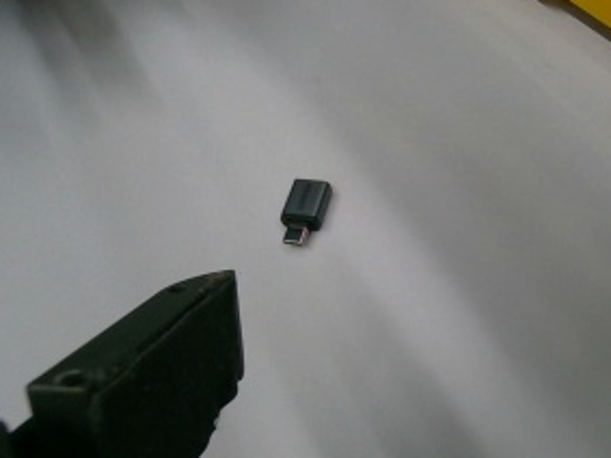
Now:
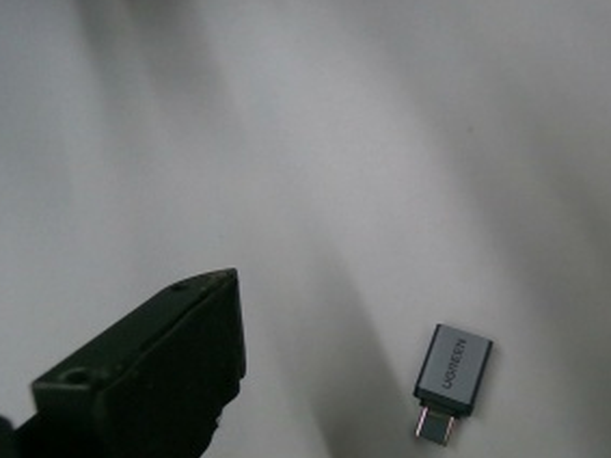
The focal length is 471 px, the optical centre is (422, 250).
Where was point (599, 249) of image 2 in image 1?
[400, 132]
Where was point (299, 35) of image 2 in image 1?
[200, 43]
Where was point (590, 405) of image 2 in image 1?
[396, 212]
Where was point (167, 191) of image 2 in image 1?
[111, 144]
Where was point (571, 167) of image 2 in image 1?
[382, 91]
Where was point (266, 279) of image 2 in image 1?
[184, 182]
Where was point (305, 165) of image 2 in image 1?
[207, 115]
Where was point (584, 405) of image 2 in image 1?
[391, 213]
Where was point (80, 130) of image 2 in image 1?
[43, 118]
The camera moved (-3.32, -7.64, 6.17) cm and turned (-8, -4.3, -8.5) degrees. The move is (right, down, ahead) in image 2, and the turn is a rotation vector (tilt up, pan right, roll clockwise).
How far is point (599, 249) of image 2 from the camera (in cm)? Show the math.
Same point in image 1: (400, 132)
Lens distortion: small
Corrected for the turn = (400, 132) rotated by (8, 4.3, 8.5) degrees = (459, 60)
Disparity in y = 60 - 249 = -189 px
Pixels from centre = 60 - 250 = -190 px
Depth = (focal length * move down - pixels from centre * move ahead) / disparity = (471 * (-7.64) - (-190) * 6.17) / (-189) = (-3598.44 - (-1172.3)) / (-189) = -2426.14 / (-189) = 12.8 cm
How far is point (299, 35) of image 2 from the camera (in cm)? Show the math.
Same point in image 1: (200, 43)
Lens distortion: small
Corrected for the turn = (200, 43) rotated by (8, 4.3, 8.5) degrees = (265, -63)
Disparity in y = -63 - 35 = -98 px
Pixels from centre = -63 - 250 = -313 px
Depth = (focal length * move down - pixels from centre * move ahead) / disparity = (471 * (-7.64) - (-313) * 6.17) / (-98) = (-3598.44 - (-1931.21)) / (-98) = -1667.23 / (-98) = 17.0 cm
